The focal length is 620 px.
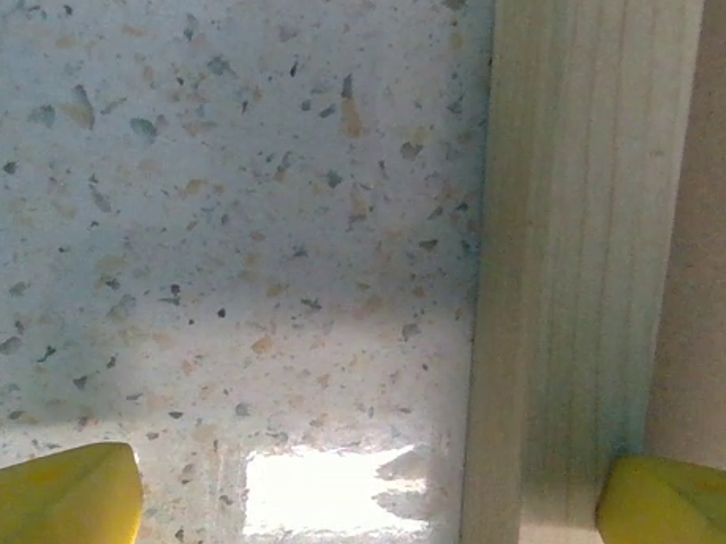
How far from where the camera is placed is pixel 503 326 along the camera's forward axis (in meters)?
0.094

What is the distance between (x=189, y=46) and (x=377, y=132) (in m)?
0.031

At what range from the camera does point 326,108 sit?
95mm

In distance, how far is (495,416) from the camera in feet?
0.322

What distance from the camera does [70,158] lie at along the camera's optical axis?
0.300ft

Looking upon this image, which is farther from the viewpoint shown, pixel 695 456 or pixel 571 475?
pixel 695 456

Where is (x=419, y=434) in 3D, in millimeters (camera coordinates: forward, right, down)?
(113, 10, 29)

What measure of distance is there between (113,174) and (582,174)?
0.223 feet

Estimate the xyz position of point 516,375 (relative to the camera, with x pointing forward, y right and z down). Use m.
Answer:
(0.090, 0.022, 0.015)

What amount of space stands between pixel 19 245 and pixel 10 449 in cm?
3.6

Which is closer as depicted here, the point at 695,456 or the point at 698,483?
the point at 698,483

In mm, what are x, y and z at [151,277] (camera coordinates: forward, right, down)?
(98, -34, 1)

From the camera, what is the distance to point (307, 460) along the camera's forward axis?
11.1 centimetres

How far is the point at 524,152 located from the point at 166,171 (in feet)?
0.175

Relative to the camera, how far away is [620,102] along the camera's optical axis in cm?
7.9

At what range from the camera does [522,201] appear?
8.6 cm

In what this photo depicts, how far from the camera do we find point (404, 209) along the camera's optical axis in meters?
0.101

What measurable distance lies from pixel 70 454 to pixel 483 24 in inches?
3.44

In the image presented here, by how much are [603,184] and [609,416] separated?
0.111 feet

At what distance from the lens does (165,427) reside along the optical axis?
0.105 meters

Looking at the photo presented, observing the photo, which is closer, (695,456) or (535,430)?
(535,430)
